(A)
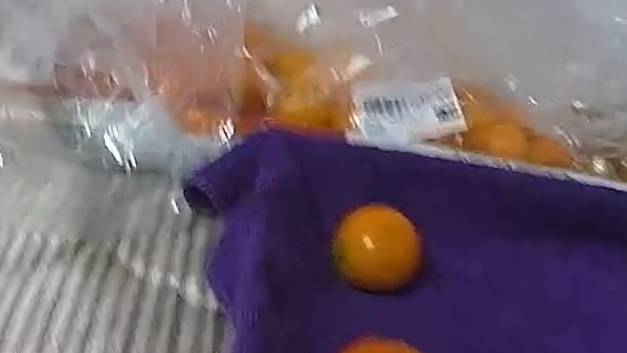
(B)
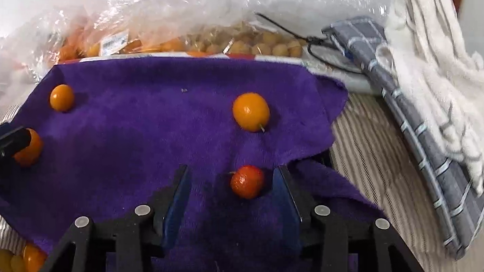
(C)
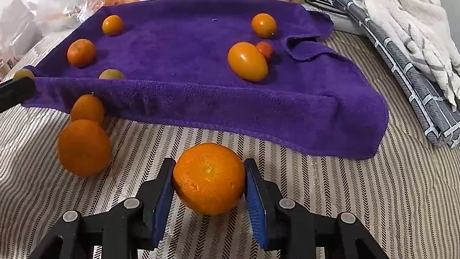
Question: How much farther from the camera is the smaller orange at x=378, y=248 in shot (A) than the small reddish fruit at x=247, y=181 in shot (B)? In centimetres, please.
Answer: 11.4 cm

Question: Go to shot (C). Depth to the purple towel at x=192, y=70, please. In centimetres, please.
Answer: 20.7 cm

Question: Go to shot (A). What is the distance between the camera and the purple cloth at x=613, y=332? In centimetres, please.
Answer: 27.3 cm

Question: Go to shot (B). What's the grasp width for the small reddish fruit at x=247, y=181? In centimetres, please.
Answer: 2.1 cm

